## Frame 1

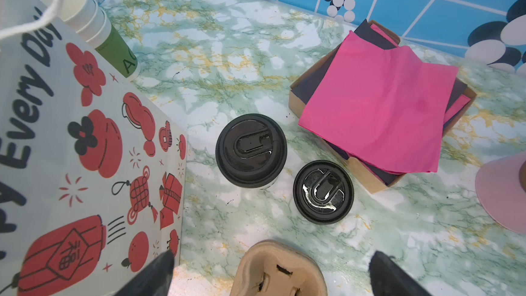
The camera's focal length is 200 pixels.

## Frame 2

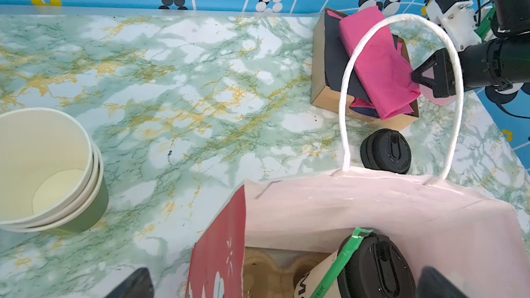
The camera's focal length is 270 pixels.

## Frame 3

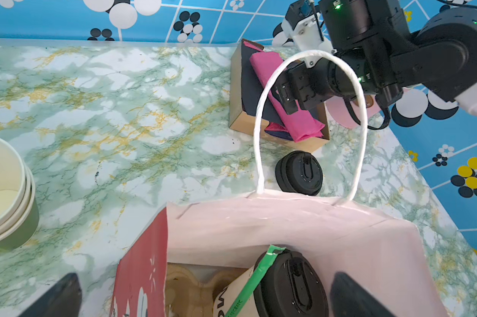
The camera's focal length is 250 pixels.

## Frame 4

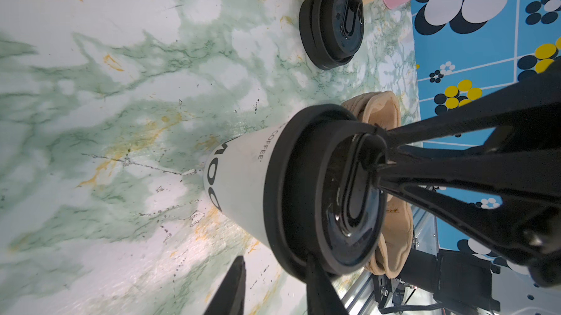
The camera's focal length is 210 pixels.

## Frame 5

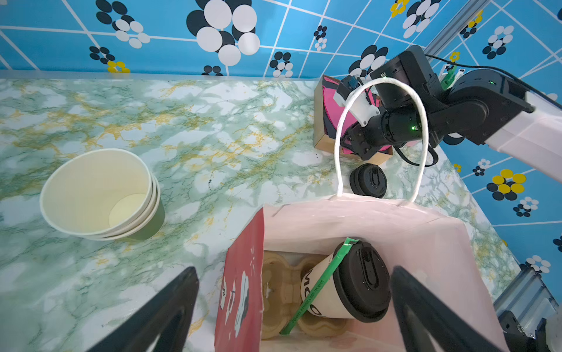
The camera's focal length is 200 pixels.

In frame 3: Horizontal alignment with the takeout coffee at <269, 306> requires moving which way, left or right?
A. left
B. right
B.
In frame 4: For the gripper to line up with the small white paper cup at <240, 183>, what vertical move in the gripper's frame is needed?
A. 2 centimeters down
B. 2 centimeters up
B.
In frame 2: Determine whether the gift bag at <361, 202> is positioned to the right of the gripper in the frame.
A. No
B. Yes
B.
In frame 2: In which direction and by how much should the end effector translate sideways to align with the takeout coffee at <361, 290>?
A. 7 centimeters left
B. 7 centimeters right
B.
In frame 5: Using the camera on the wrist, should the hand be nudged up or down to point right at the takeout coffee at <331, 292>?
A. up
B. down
B.
